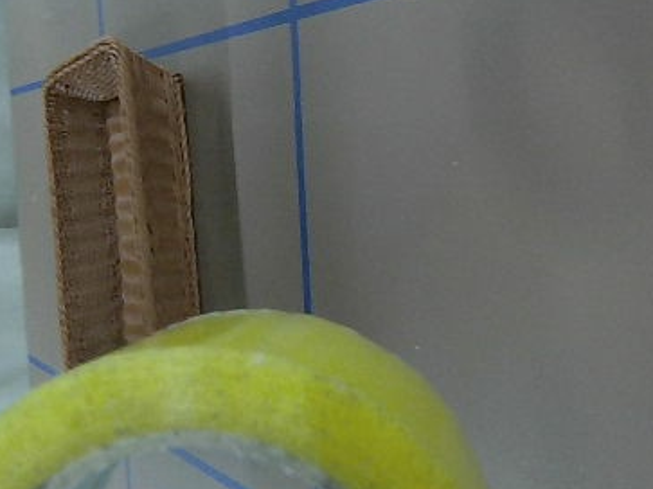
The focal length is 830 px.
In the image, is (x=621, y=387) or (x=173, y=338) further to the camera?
(x=621, y=387)

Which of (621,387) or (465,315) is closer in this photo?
(621,387)

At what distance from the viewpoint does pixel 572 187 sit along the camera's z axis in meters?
0.41

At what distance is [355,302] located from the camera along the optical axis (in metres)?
0.58

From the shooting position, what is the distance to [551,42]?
0.41 m

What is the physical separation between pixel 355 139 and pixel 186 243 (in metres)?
0.26

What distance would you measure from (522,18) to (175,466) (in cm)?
60.4

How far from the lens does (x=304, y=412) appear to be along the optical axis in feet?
0.41

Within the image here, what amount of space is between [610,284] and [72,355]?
648 mm

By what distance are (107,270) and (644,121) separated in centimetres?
67.2

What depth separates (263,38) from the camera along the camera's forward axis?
641 millimetres

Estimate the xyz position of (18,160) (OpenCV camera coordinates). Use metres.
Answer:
(-0.444, -0.123, 1.233)

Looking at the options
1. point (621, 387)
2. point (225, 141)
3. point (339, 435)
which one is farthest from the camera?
point (225, 141)

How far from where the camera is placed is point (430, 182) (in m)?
0.50

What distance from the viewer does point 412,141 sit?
50.8cm

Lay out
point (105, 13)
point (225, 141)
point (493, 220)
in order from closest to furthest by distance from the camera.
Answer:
point (493, 220), point (225, 141), point (105, 13)

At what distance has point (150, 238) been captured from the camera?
72.8 centimetres

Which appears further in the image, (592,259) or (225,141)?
(225,141)

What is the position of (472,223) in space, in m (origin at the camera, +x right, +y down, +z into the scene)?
(0.084, -0.012, 0.472)

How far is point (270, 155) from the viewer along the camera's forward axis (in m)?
0.65

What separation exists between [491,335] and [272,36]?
0.976ft

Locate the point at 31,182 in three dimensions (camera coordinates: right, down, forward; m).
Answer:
(-0.409, -0.088, 1.185)

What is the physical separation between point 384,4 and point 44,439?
434 mm
